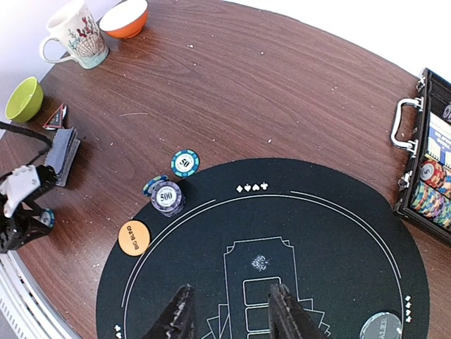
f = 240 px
**Question:** how far till the fingertips are even with the blue-green chip at <185, 162>
Measure in inches. Answer in JSON.
**Answer:** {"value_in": 9.7}

**Question:** Which way is the blue-green chip at <185, 162> from the gripper, left or right? Answer in JSON.
**Answer:** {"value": "left"}

